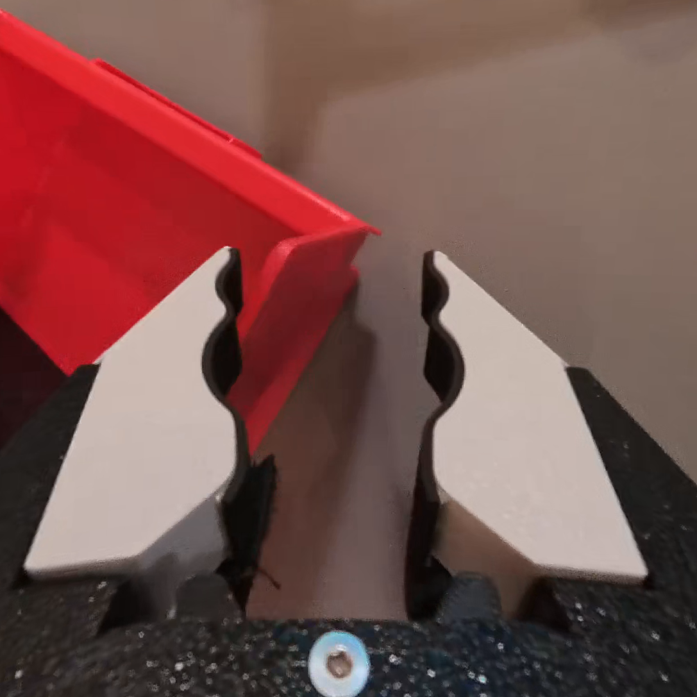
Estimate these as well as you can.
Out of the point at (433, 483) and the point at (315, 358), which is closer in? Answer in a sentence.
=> The closer one is the point at (433, 483).
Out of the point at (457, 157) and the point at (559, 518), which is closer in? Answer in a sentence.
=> The closer one is the point at (559, 518).
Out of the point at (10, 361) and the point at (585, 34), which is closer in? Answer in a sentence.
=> The closer one is the point at (585, 34).
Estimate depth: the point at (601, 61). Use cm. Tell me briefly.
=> 18.6 cm or so.
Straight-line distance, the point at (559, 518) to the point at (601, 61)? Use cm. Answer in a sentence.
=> I'd say 18.6 cm.
